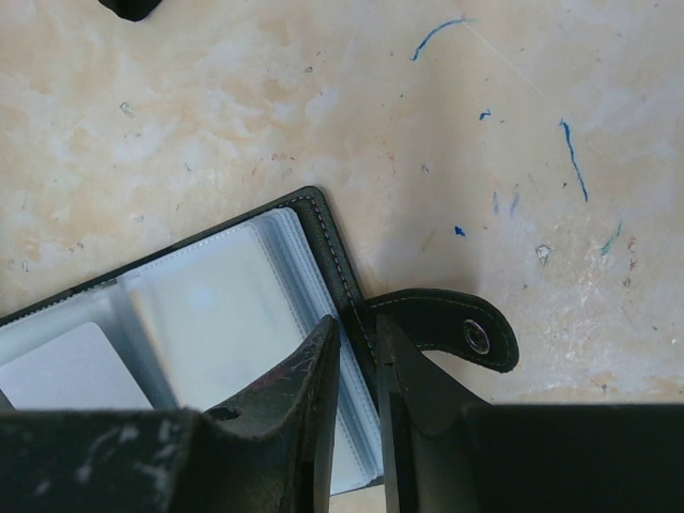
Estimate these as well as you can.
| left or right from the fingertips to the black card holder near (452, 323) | right |
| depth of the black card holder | 5.7 in |
